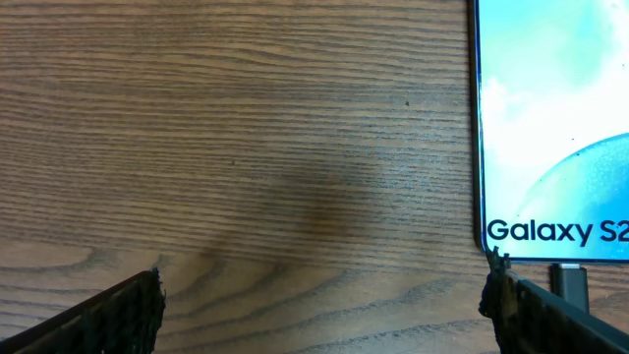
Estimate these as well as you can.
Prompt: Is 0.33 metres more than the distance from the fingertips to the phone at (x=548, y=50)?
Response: Yes.

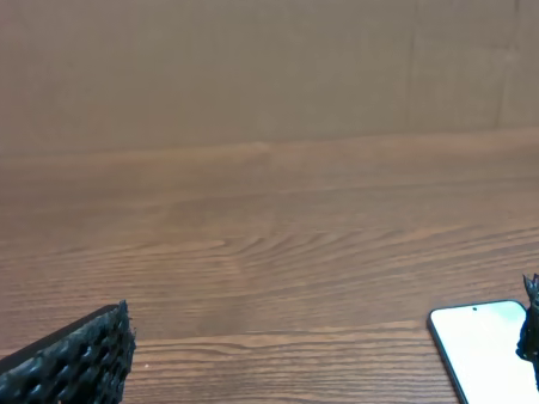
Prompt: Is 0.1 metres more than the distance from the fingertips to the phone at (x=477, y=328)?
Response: No.

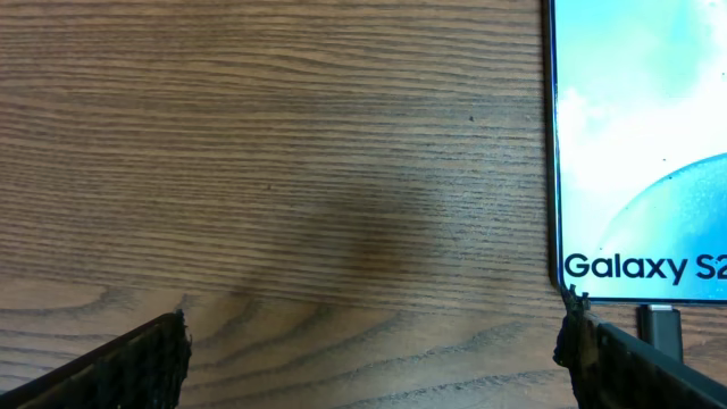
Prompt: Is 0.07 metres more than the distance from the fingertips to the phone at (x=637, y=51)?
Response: No.

